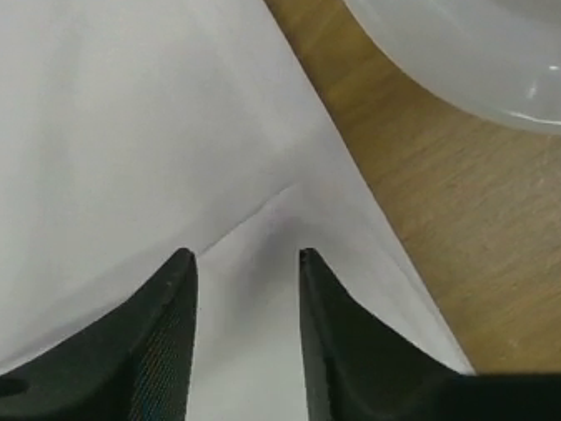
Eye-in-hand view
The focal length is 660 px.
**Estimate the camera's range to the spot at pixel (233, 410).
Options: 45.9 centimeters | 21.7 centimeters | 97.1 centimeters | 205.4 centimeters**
21.7 centimeters

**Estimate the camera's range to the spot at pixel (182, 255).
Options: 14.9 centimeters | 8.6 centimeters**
14.9 centimeters

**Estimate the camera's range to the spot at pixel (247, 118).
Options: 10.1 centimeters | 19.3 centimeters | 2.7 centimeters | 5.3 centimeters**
19.3 centimeters

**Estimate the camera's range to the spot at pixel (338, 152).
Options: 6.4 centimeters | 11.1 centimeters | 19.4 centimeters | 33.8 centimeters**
19.4 centimeters

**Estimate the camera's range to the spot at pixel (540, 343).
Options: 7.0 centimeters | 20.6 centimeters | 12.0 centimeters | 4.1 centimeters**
20.6 centimeters

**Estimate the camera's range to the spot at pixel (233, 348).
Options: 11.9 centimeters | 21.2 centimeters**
21.2 centimeters

